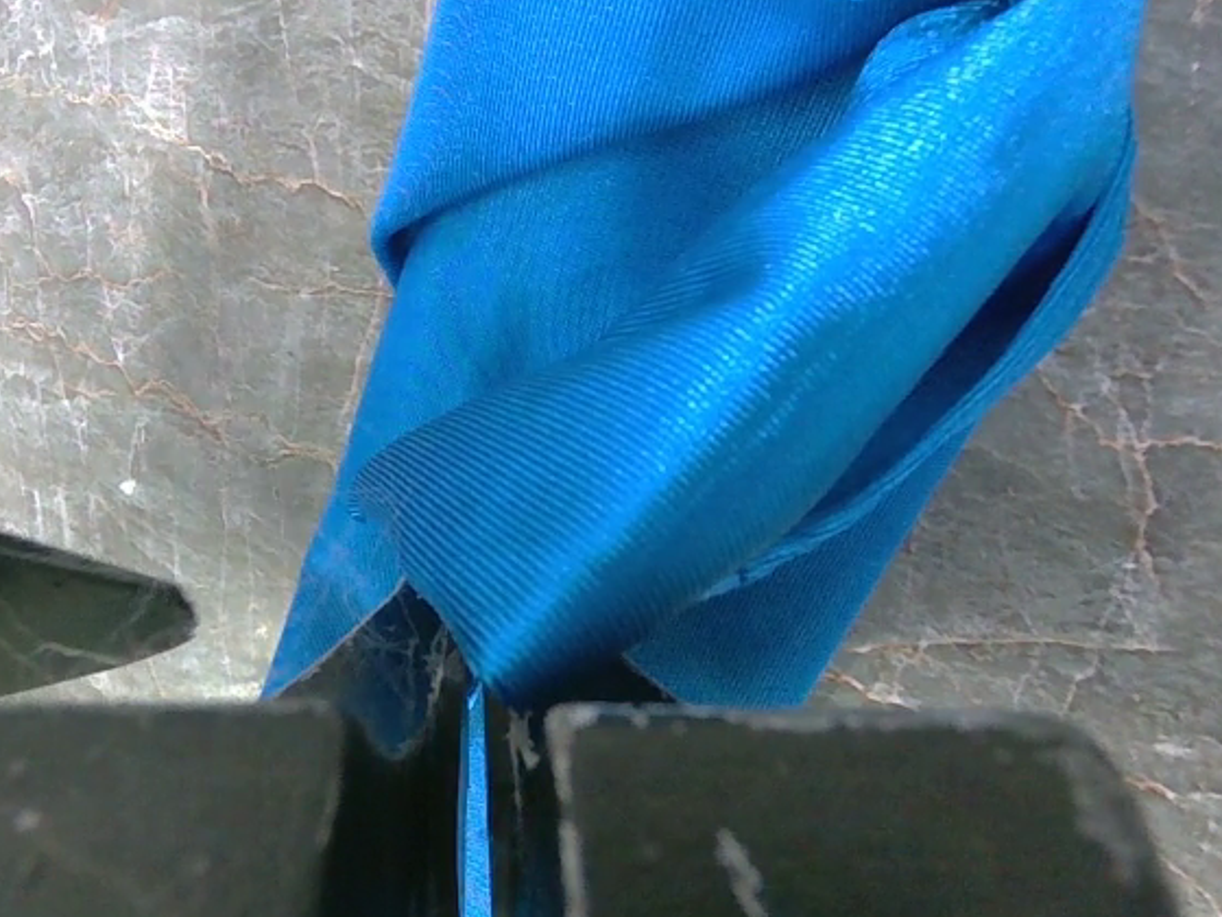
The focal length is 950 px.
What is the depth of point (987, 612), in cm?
11.9
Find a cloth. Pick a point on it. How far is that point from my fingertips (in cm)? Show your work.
Where the fingertips would meet: pixel (478, 535), depth ≈ 15.0 cm
Cloth: pixel (721, 453), depth ≈ 9.7 cm
Forward = object depth − fingertip depth = 9.7 − 15.0 = -5.3 cm
Right of the fingertips ≈ 2.6 cm
Down from the fingertips ≈ -1.4 cm
Total distance = √(forward² + right² + down²) = √((-5.3)² + 2.6² + (-1.4)²) = 6.1 cm
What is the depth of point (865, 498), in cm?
11.4
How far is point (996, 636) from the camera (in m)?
0.12
